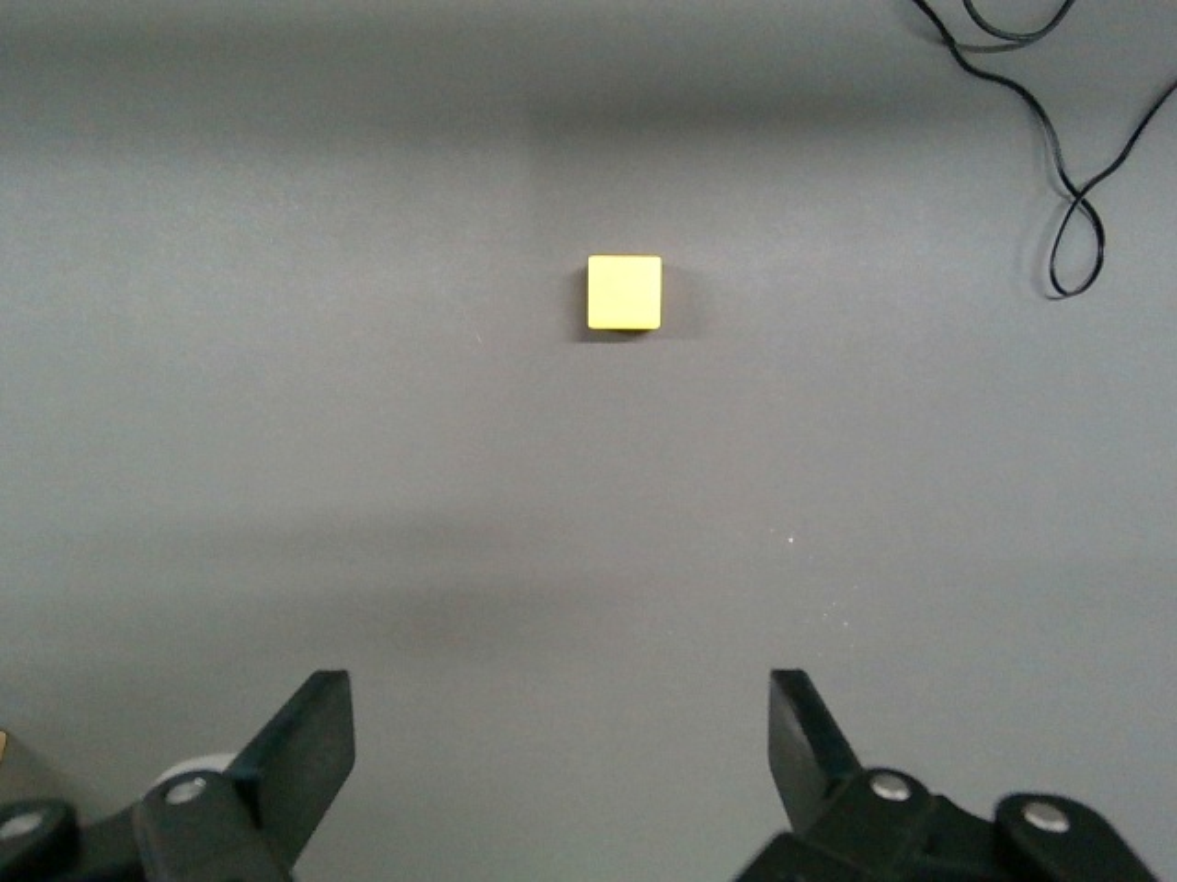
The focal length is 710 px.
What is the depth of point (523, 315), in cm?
54.6
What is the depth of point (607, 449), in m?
0.562
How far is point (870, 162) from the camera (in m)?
0.520
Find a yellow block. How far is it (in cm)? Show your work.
Location: (622, 280)
Edges: (625, 256), (625, 329)
Size in pixels = 329 - 256 = 73 px
True size: about 5.0 cm
Depth = focal length * true size / size in pixels = 710 * 5.0 / 73 = 48.6 cm
